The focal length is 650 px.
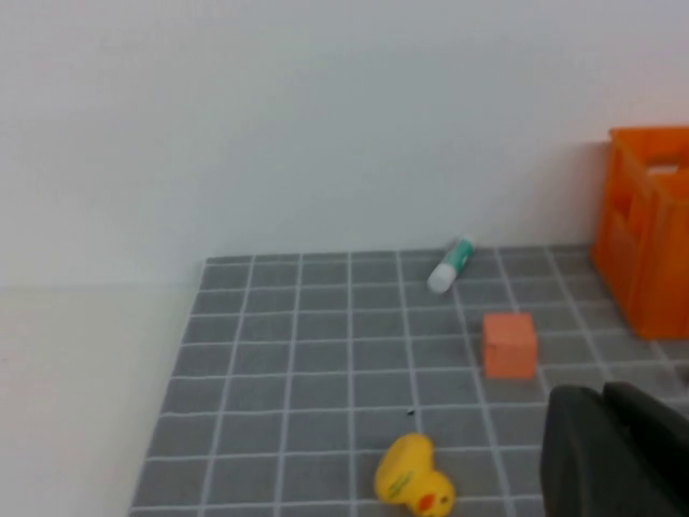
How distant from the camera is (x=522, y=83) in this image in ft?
1.899

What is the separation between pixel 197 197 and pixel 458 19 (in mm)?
295

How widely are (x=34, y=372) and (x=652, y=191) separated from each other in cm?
53.7

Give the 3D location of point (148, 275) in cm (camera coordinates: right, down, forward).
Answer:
(-20.7, 0.9, 69.9)

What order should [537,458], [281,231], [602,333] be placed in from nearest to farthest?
[537,458] < [602,333] < [281,231]

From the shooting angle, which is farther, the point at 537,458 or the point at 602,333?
the point at 602,333

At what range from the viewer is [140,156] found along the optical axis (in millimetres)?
626

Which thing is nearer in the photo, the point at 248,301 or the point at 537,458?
the point at 537,458

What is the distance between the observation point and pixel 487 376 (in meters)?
0.512

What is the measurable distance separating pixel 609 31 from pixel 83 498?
55.4 centimetres

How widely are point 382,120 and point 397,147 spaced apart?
0.099 ft

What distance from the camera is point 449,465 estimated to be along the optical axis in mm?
442

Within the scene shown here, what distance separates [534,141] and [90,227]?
44.6cm

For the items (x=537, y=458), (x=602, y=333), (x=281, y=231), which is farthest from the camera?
(x=281, y=231)

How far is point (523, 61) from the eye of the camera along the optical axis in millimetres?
568

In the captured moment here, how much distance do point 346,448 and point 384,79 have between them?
32.0cm

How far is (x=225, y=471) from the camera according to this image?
0.452m

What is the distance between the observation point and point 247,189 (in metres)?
0.641

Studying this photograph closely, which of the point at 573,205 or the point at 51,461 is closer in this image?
the point at 51,461

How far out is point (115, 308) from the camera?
26.08 inches

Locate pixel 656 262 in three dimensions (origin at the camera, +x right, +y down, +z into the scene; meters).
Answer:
(0.239, -0.003, 0.497)

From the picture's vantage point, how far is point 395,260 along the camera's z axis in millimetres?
661

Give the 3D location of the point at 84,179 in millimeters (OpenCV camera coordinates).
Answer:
(-250, -85, 640)
